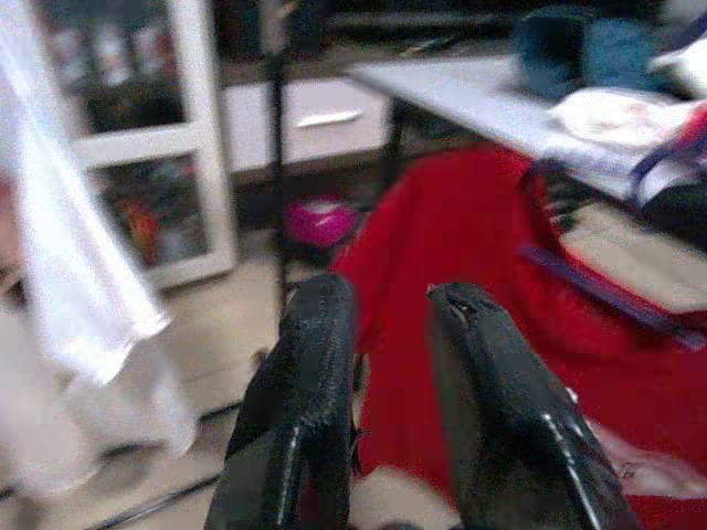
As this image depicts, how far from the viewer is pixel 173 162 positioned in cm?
104.1

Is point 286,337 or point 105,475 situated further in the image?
point 105,475

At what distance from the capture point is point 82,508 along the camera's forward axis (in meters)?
0.797

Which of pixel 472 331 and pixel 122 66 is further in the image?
pixel 122 66

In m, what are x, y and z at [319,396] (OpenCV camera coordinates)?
(-0.005, 0.018, 0.062)

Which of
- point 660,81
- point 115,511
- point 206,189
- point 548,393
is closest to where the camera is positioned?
point 548,393

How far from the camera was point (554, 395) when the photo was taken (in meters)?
0.062

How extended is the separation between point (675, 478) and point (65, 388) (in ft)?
2.029

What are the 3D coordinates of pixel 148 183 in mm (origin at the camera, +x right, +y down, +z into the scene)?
(-483, -185, 1042)

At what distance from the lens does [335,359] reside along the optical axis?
0.068 metres

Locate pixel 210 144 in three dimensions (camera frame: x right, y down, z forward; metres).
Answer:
(-0.343, -0.280, 1.052)

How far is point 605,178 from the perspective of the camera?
1.248ft

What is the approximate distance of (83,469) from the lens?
0.678 m

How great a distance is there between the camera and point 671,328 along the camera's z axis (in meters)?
0.265

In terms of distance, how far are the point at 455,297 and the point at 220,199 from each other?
3.748ft

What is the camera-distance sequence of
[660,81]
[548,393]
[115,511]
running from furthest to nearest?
1. [115,511]
2. [660,81]
3. [548,393]

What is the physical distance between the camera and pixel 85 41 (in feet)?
2.804

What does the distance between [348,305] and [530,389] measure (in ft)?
0.110

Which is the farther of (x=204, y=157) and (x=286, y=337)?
(x=204, y=157)

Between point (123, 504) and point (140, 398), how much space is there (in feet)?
1.031

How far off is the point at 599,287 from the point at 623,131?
0.881 ft

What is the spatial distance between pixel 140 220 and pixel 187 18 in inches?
18.38

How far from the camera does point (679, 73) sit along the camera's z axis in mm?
495
